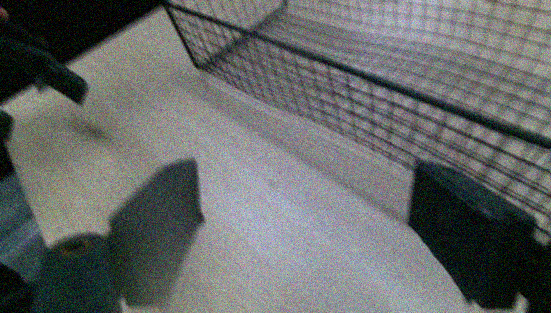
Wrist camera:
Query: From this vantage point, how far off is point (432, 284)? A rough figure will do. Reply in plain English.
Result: Roughly 0.16 m from the viewpoint.
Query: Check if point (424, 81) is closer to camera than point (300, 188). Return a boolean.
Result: False
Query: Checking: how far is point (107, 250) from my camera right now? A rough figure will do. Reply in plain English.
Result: About 0.06 m from the camera.
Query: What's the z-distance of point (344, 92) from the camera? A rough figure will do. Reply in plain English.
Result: It's roughly 0.26 m from the lens.
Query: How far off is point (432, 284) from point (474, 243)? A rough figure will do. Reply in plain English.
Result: Just about 0.11 m.
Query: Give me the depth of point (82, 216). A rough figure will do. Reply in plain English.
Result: It's roughly 0.24 m from the lens.
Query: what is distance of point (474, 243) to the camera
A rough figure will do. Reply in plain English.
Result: It's roughly 0.07 m from the lens.
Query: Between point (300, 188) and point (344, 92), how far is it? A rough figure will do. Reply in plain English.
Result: The distance is about 0.10 m.
